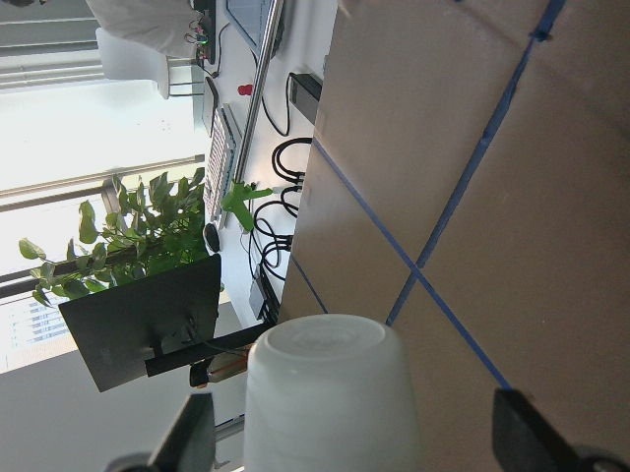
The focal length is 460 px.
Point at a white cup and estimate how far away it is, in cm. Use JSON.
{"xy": [331, 407], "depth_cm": 14.5}
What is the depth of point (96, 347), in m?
0.998
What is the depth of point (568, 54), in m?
0.288
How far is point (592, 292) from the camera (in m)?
0.314
